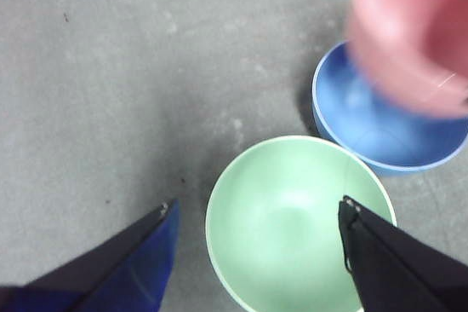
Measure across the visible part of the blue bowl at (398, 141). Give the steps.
Actual size ≈ 13.7 cm
Edges: (313, 81), (449, 159)
Size in pixels = √((449 - 313)² + (159 - 81)²) = 157 px
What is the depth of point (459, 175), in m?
0.409
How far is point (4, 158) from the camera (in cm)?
39.9
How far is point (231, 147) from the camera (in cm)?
41.5
